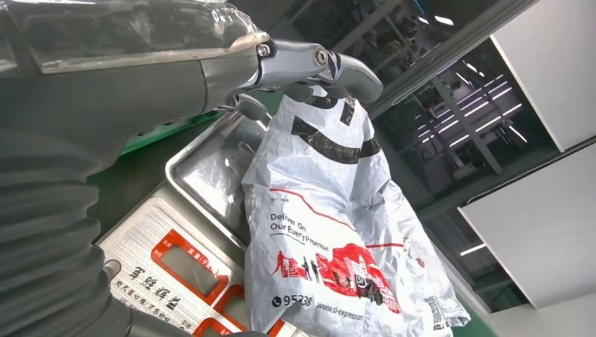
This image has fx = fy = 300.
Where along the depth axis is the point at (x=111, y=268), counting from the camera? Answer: 232 mm or so.
